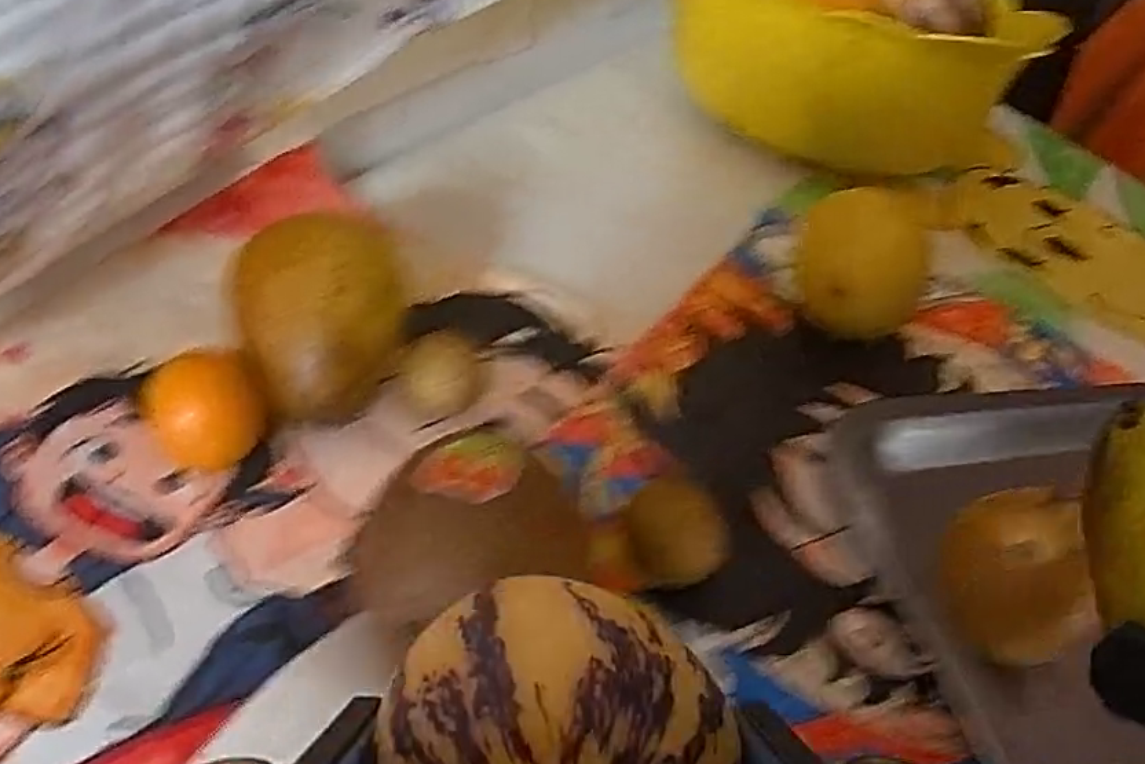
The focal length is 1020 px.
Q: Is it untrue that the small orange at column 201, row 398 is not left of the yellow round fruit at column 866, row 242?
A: yes
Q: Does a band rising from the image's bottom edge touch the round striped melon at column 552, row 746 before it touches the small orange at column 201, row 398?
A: yes
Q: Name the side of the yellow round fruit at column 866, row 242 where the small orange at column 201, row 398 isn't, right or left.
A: right
